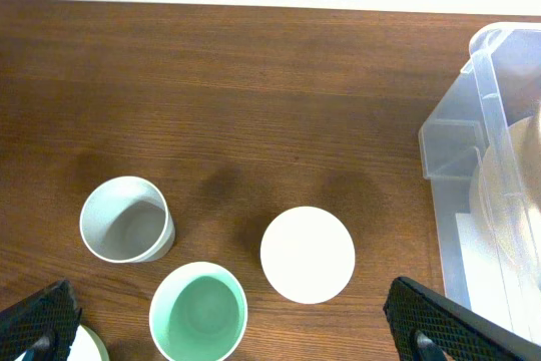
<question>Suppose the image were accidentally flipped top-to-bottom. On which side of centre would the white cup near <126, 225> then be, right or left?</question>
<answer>Left.</answer>
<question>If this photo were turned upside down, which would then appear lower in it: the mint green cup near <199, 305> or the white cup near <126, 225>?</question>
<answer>The white cup.</answer>
